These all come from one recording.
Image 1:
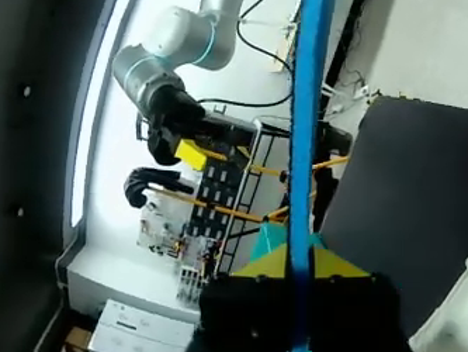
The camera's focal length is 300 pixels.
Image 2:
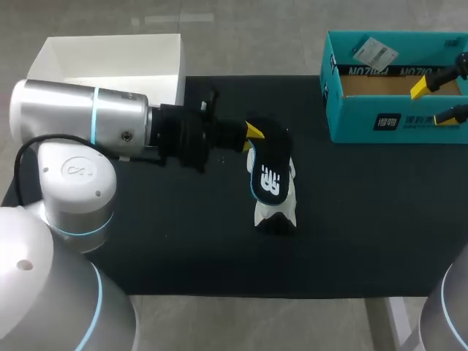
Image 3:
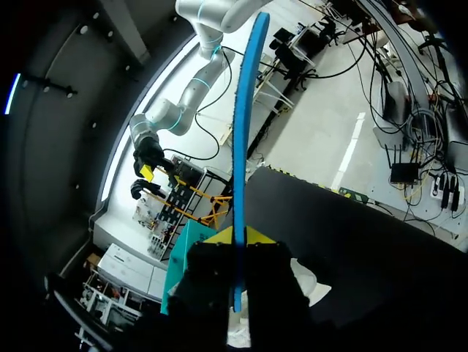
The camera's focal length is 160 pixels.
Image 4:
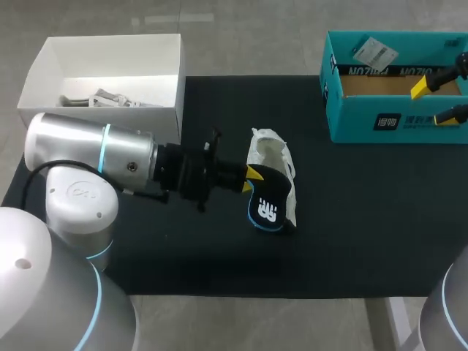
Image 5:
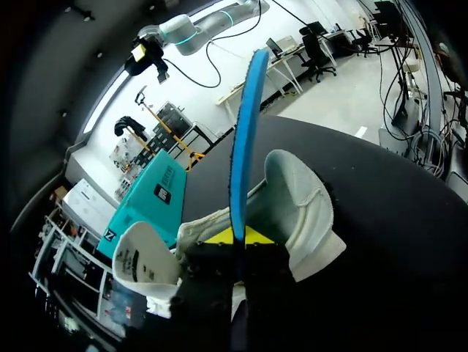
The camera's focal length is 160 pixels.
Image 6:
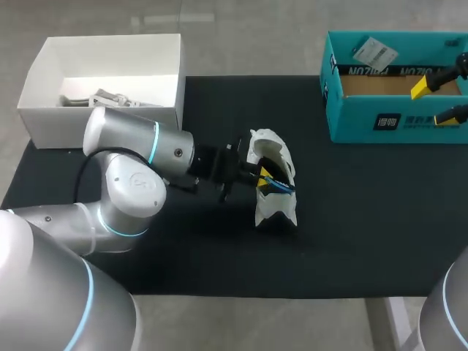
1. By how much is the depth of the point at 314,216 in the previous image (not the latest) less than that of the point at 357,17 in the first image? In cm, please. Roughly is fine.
270 cm
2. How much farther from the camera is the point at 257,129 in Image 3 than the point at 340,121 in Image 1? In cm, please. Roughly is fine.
67 cm
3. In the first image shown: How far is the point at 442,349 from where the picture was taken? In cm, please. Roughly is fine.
Approximately 21 cm
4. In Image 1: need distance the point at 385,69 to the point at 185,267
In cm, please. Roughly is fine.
Approximately 323 cm
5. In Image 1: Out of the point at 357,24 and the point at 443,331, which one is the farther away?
The point at 357,24
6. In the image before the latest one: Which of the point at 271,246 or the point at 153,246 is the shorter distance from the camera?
The point at 271,246
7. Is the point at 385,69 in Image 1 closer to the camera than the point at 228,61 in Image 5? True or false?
True
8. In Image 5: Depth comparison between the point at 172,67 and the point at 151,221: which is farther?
The point at 172,67
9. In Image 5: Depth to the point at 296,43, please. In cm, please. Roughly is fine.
Approximately 263 cm
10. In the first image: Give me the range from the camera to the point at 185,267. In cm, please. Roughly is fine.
Approximately 373 cm
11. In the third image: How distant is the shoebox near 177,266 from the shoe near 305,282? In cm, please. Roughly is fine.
Approximately 74 cm
